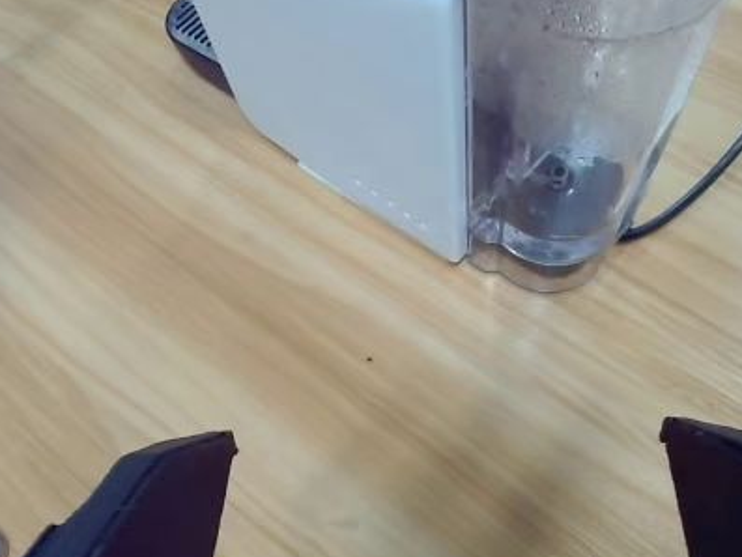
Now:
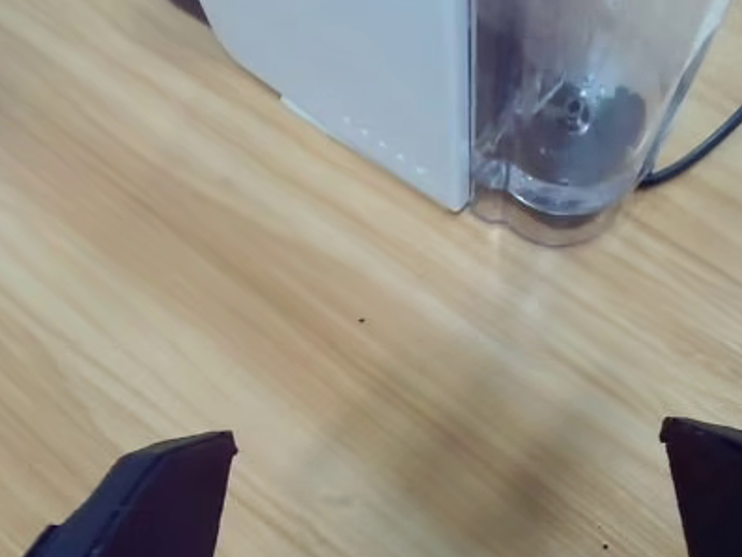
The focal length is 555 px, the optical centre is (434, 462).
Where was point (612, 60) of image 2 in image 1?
[591, 134]
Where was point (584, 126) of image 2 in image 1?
[569, 189]
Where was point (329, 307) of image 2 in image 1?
[339, 346]
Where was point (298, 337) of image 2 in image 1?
[310, 373]
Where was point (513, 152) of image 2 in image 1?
[505, 211]
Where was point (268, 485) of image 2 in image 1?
[279, 508]
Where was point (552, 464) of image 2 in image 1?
[544, 490]
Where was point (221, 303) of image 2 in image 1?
[240, 343]
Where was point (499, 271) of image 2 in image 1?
[495, 315]
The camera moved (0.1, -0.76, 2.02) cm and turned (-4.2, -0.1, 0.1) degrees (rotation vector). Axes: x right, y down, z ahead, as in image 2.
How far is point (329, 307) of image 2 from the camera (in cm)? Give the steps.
In image 1: (339, 346)
Lens distortion: small
With the camera's turn undone = (339, 346) rotated by (4.2, 0.1, -0.1) degrees = (338, 303)
Shift in x = 338 - 329 = 9 px, too small to triangulate
Depth by eye ~ 28.2 cm
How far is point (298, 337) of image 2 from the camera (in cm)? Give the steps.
In image 1: (310, 373)
Lens distortion: small
With the camera's turn undone = (310, 373) rotated by (4.2, 0.1, -0.1) degrees = (309, 331)
Shift in x = 309 - 298 = 11 px
Pixels from centre = 309 - 434 = -125 px
Depth = (focal length * move right - pixels from centre * move ahead) / shift = (555 * 0.1 - (-125) * 2.02) / 11 = (55.5 - (-252.5)) / 11 = 308 / 11 = 28.0 cm
